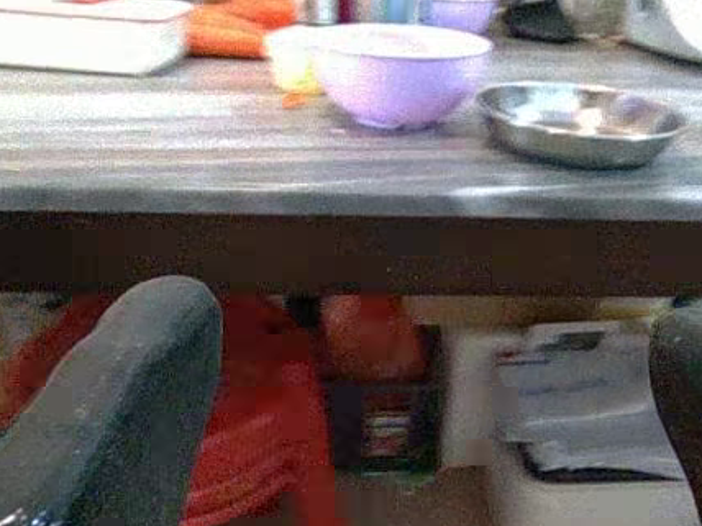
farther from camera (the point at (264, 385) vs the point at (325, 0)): point at (325, 0)
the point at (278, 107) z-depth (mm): 559
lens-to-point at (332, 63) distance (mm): 483
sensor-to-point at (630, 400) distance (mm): 902
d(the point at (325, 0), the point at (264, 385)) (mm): 508
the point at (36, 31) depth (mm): 621
